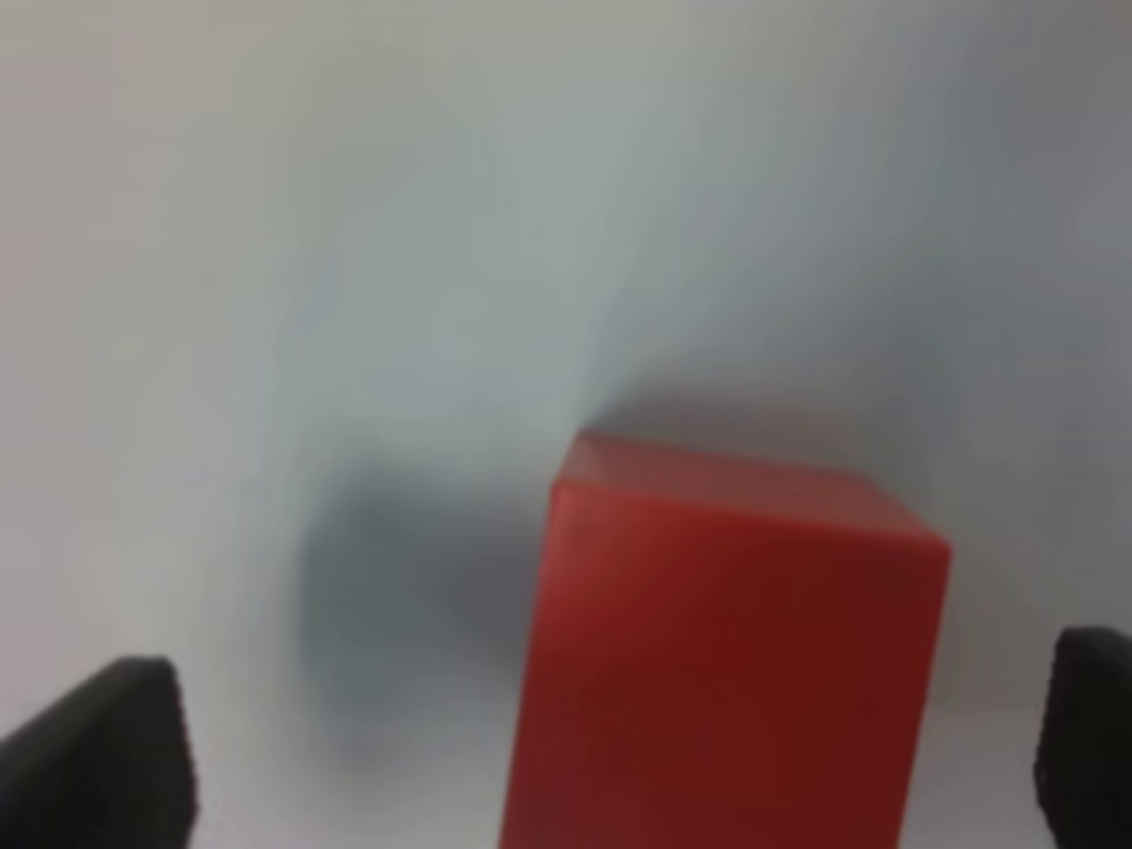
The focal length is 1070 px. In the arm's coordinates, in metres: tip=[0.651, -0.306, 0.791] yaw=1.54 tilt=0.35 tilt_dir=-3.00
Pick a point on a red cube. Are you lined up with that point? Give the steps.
Red cube: at (727, 657)
Where the gripper would land: (592, 694)
Error right in the image ~ 0.014 m
Error up in the image ~ 0.008 m
Image right, in the arm's axes = (cos(yaw), sin(yaw)) = (cos(1.54), sin(1.54)) = (0.031, 1.000)
Image up, in the arm's axes = (-sin(yaw), cos(yaw)) = (-1.000, 0.031)
Move = error right * image right + error up * image up = 0.014 * (0.031, 1.000) + 0.008 * (-1.000, 0.031) = (-0.008, 0.014) m
New position = tip + move = (0.651, -0.306) + (-0.008, 0.014) = (0.643, -0.292) m
Length of the move = sqrt((-0.008)**2 + 0.014**2) = 0.016 m
Lined up (within 0.02 m)? 0.016 < 0.02, so yes
